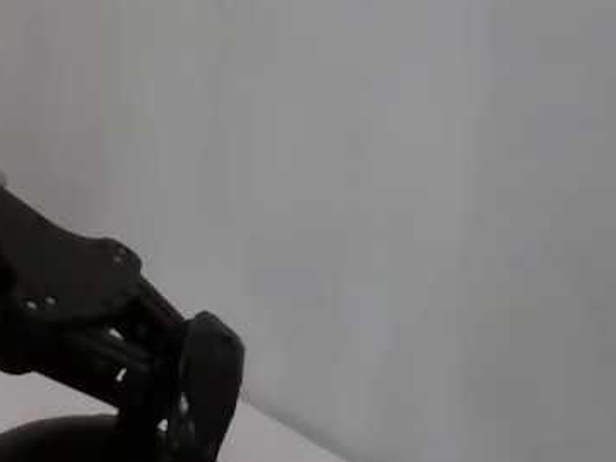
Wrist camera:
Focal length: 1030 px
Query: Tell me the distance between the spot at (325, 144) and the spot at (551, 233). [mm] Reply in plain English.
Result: Estimated: 174 mm.
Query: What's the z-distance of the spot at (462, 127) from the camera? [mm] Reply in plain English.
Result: It's 534 mm away.
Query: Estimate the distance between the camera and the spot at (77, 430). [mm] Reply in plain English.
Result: 354 mm or so.
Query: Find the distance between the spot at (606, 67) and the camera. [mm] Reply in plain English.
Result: It's roughly 461 mm from the lens.
